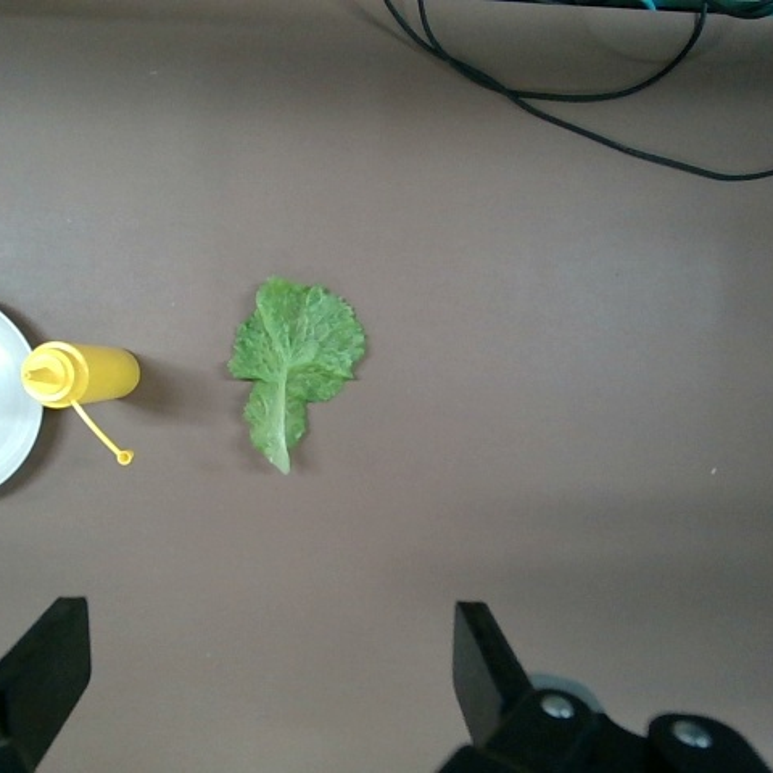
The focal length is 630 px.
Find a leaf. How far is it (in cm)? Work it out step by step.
Pixel: (301, 342)
Endpoints: (246, 420), (332, 295)
Size in pixels = sqrt((332 - 246)^2 + (420 - 295)^2) = 152 px
Actual size: about 13.9 cm
Depth = focal length * actual size / size in pixels = 630 * 13.9 / 152 = 57.6 cm
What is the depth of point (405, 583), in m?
0.60
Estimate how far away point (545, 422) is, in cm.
58.9
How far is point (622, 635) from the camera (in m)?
0.60
